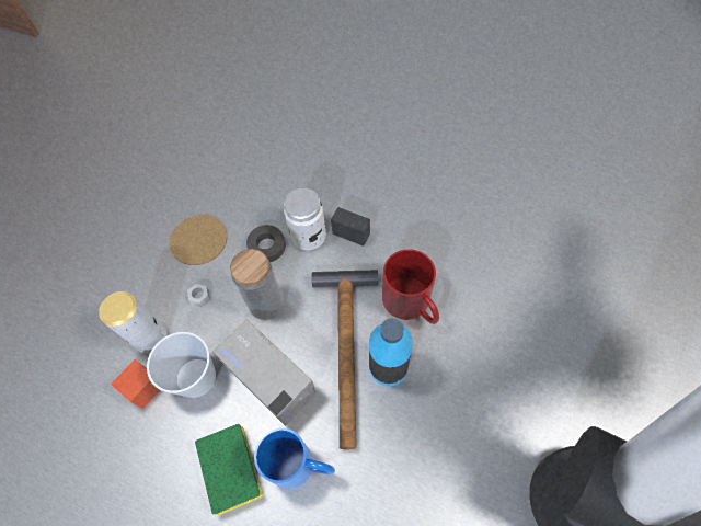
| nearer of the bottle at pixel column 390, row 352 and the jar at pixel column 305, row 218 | The bottle. |
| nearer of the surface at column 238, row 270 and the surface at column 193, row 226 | The surface at column 238, row 270. |
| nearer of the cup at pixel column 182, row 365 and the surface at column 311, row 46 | The cup at pixel column 182, row 365. |
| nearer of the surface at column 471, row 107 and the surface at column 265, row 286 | The surface at column 265, row 286. |
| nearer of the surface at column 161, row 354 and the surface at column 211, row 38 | The surface at column 161, row 354. |
